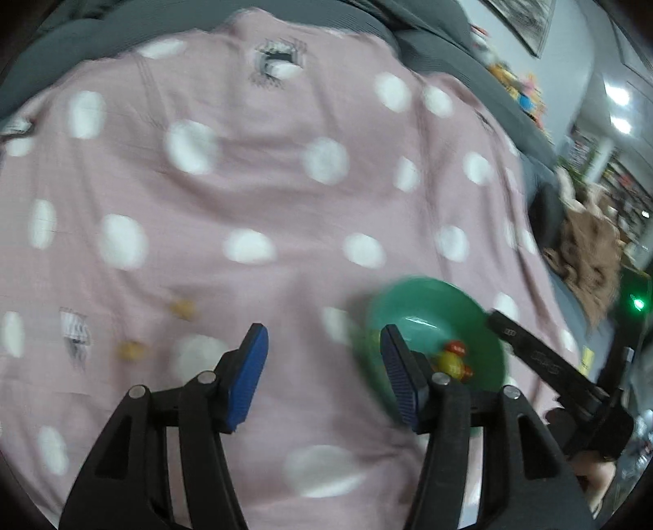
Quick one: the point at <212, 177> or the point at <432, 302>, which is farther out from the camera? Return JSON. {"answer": "point at <432, 302>"}
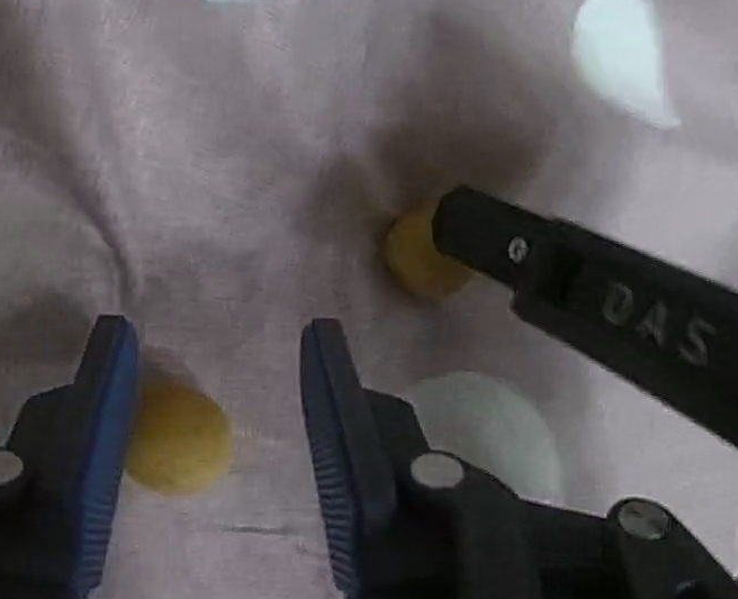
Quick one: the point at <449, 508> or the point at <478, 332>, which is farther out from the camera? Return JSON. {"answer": "point at <478, 332>"}
